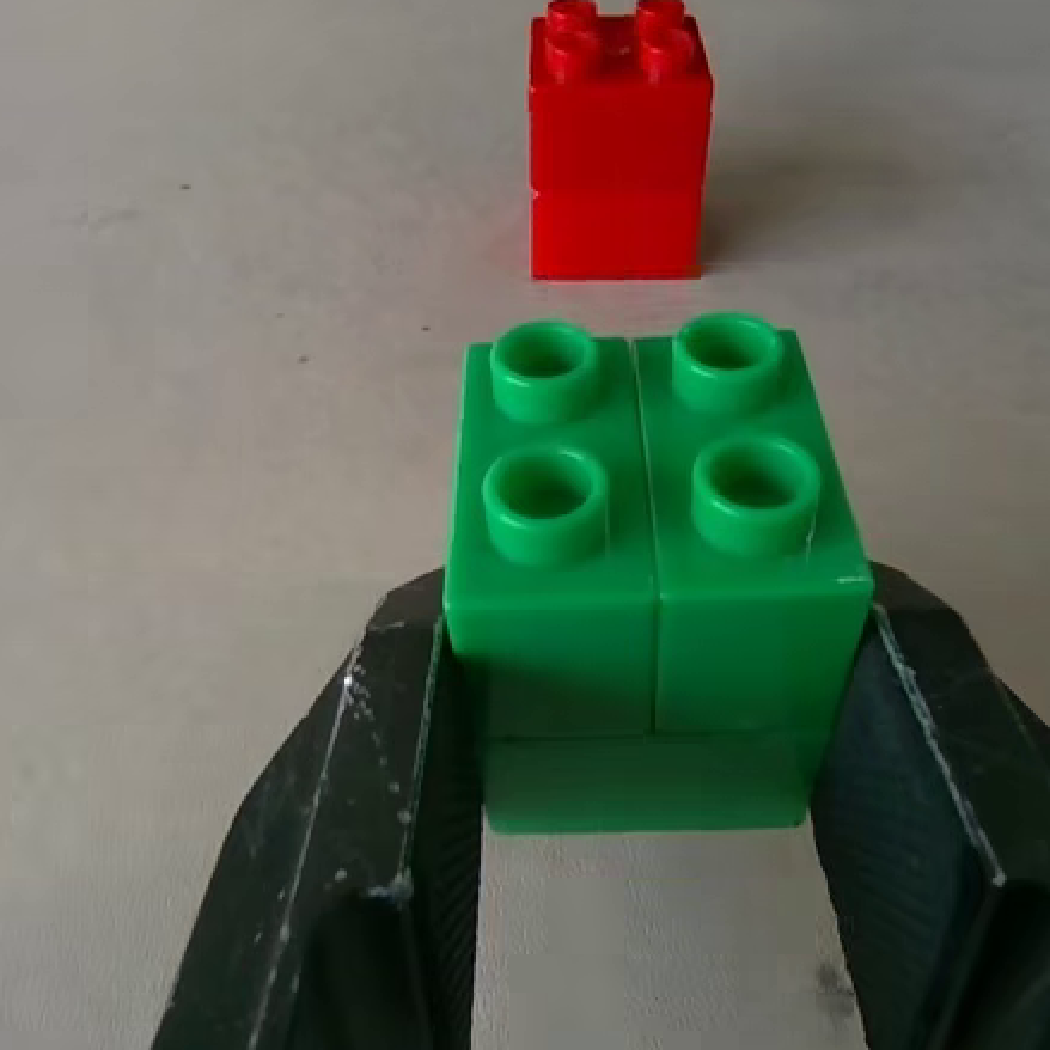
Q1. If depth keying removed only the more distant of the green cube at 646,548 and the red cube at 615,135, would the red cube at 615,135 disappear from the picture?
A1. yes

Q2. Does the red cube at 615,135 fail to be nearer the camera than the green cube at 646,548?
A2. yes

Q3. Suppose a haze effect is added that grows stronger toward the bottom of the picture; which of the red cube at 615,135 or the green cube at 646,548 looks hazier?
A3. the green cube

